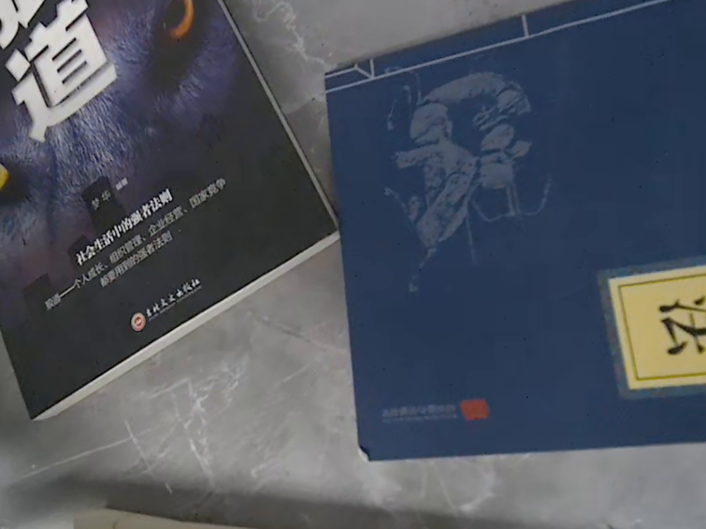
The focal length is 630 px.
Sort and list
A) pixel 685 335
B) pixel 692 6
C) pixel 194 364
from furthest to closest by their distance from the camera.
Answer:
1. pixel 194 364
2. pixel 692 6
3. pixel 685 335

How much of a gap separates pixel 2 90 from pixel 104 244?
88 millimetres

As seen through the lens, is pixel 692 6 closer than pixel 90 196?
Yes

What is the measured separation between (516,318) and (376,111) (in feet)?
0.26

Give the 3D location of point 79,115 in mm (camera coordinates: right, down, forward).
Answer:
(-112, -58, 244)

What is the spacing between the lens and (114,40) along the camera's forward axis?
243 mm

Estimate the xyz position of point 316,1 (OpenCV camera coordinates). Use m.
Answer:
(-0.016, -0.093, 0.249)

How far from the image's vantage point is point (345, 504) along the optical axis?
22.0 centimetres

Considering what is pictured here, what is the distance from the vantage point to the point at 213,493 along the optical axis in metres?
0.23

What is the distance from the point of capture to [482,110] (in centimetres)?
22.1

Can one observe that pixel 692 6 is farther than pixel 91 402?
No

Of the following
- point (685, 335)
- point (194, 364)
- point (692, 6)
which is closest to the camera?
point (685, 335)

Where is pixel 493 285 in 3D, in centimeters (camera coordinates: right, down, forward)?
(4.0, 0.7, 20.9)

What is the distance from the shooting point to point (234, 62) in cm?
23.0

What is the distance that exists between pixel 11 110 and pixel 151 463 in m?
0.15

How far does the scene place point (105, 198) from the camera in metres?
0.24

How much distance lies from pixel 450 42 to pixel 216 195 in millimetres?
91

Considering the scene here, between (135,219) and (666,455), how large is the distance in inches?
7.34

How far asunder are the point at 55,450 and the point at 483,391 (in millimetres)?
171

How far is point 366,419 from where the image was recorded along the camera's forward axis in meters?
0.20

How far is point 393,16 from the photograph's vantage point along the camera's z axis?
24.2cm

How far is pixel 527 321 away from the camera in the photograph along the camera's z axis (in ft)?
0.67
